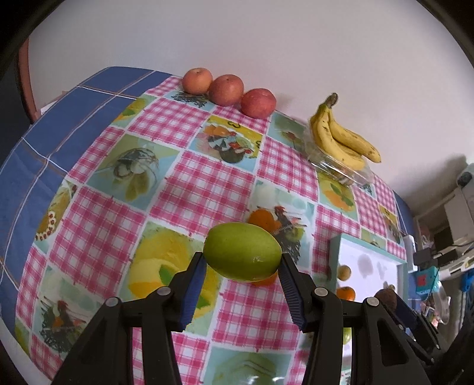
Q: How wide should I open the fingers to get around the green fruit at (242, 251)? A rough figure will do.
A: About 0.05 meters, judging by the image.
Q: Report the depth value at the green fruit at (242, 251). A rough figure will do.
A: About 0.10 meters.
